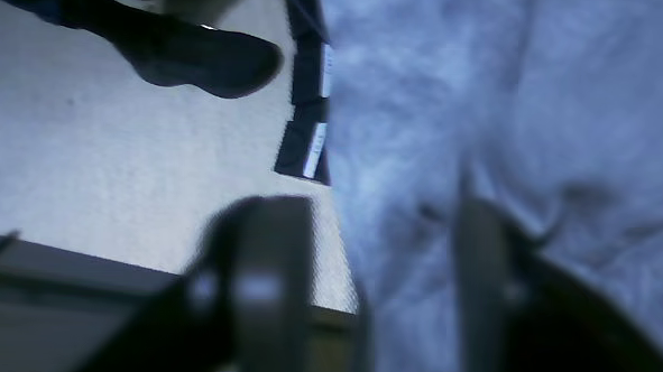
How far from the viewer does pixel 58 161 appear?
3.953 ft

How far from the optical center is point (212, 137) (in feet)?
3.598

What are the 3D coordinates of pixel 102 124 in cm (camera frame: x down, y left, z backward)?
(-10.5, 41.3, -118.4)

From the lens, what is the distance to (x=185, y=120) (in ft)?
3.686

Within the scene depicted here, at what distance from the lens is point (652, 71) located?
0.604 ft

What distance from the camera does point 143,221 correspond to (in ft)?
3.651

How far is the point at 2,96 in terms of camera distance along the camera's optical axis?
128.6 cm

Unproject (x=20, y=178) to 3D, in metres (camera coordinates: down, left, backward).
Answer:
(-0.007, 0.587, -1.231)

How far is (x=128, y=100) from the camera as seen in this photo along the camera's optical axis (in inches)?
46.31

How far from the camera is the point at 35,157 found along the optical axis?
4.027 feet

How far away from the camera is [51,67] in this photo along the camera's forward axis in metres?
1.256

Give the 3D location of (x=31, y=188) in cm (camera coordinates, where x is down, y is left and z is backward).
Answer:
(1.2, 56.1, -121.7)
